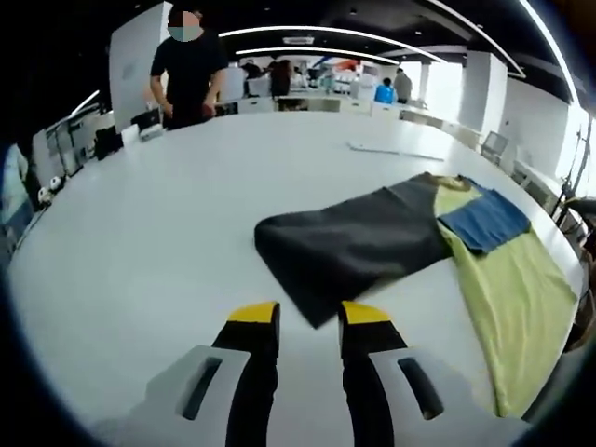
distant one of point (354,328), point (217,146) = Point (217,146)
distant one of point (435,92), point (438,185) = Point (435,92)
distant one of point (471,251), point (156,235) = Point (156,235)
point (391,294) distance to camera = 6 inches
